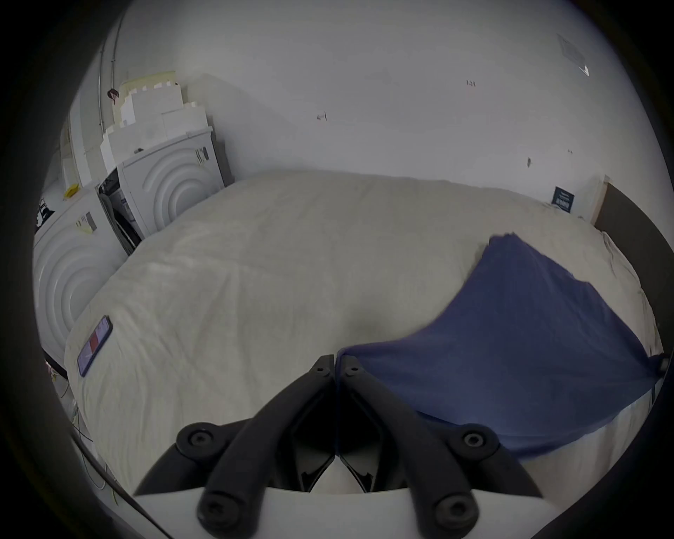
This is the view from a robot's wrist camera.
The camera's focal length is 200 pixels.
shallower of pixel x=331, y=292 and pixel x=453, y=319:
pixel x=453, y=319
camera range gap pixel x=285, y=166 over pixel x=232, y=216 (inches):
16
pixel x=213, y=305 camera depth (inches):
11
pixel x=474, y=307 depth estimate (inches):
9
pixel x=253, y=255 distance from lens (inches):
14
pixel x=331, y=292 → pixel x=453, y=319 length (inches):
7
